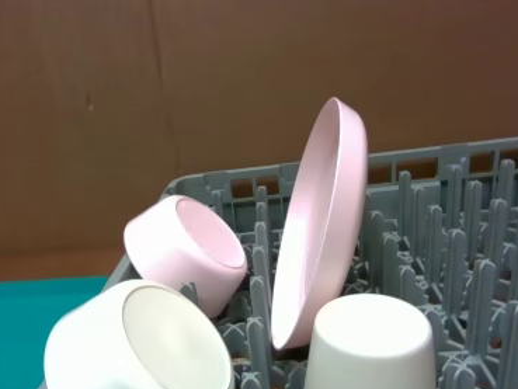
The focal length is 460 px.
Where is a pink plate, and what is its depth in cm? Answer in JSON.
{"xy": [323, 273], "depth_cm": 25.8}
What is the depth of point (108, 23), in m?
0.539
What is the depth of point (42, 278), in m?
0.613
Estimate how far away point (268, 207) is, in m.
0.575
